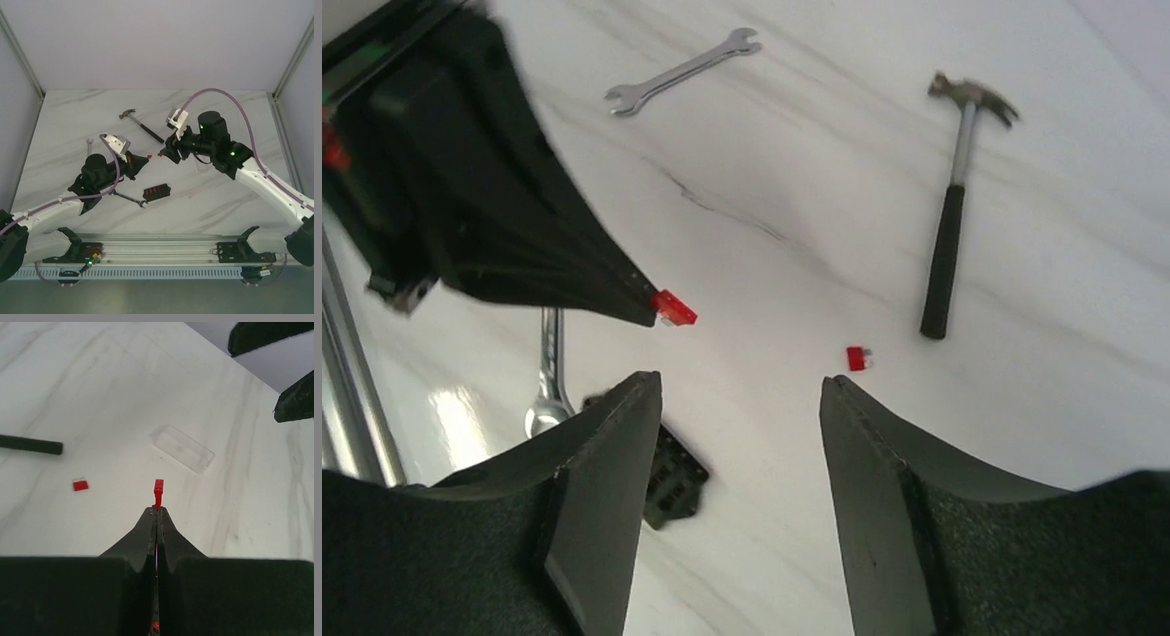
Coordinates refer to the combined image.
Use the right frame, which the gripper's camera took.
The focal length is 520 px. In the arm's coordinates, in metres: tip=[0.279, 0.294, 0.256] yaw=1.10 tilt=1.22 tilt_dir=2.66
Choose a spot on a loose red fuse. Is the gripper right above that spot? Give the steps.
Loose red fuse: pixel (856, 358)
Where the gripper would land: (729, 458)
Offset right in the picture ≈ 0.096 m
Offset up in the picture ≈ 0.074 m
Picture right, in the arm's axes = (cos(yaw), sin(yaw)) = (cos(1.10), sin(1.10)) = (0.454, 0.891)
Picture up, in the arm's axes = (-sin(yaw), cos(yaw)) = (-0.891, 0.454)
Move = offset right · picture right + offset up · picture up = 0.096 · (0.454, 0.891) + 0.074 · (-0.891, 0.454) = (-0.022, 0.119) m
Target = tip + move = (0.279, 0.294) + (-0.022, 0.119) = (0.257, 0.413) m
Length of the move = √((-0.022)² + 0.119²) = 0.121 m
Lined up (within 0.02 m)? 0.121 ≥ 0.02, so no
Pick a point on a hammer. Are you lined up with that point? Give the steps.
Hammer: pixel (951, 227)
Where the gripper would land: (729, 458)
Offset right in the picture ≈ 0.178 m
Offset up in the picture ≈ 0.180 m
Picture right, in the arm's axes = (cos(yaw), sin(yaw)) = (cos(1.10), sin(1.10)) = (0.454, 0.891)
Picture up, in the arm's axes = (-sin(yaw), cos(yaw)) = (-0.891, 0.454)
Move = offset right · picture right + offset up · picture up = 0.178 · (0.454, 0.891) + 0.180 · (-0.891, 0.454) = (-0.080, 0.240) m
Target = tip + move = (0.279, 0.294) + (-0.080, 0.240) = (0.199, 0.534) m
Length of the move = √((-0.080)² + 0.240²) = 0.253 m
Lined up (within 0.02 m)? 0.253 ≥ 0.02, so no
